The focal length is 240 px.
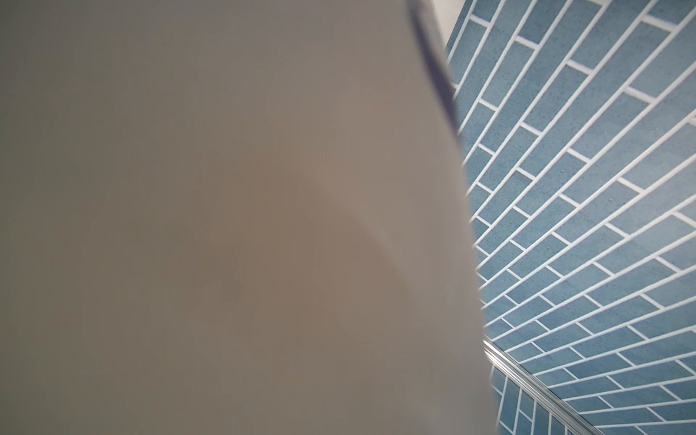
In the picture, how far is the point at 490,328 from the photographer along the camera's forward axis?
0.679 metres

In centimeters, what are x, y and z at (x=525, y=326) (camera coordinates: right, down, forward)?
(43.5, 23.4, 61.0)

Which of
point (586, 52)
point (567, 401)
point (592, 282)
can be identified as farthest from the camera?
point (567, 401)

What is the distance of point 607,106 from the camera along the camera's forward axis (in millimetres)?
364

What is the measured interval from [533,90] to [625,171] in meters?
0.185

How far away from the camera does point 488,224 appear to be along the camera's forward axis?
0.548m

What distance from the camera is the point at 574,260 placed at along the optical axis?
0.486 meters

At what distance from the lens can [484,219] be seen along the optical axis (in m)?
0.550

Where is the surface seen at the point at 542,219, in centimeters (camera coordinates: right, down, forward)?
(37.7, -1.2, 48.3)

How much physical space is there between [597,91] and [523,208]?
0.203 m

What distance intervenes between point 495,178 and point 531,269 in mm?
211

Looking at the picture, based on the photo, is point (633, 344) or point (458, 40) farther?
point (633, 344)

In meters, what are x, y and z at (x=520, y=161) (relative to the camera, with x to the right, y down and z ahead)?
(0.317, -0.112, 0.459)

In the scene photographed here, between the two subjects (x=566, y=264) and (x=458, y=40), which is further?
(x=566, y=264)

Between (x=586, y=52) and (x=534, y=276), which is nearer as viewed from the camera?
(x=586, y=52)

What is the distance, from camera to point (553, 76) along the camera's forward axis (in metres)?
0.382

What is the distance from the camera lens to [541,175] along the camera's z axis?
452mm

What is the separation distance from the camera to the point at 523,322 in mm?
609

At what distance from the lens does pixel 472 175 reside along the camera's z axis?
52.0 cm

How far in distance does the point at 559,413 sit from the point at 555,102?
29.47 inches

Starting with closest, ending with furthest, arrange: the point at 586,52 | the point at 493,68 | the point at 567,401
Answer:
the point at 586,52, the point at 493,68, the point at 567,401

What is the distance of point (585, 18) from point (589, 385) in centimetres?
71.8

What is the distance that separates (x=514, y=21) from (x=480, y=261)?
437 mm
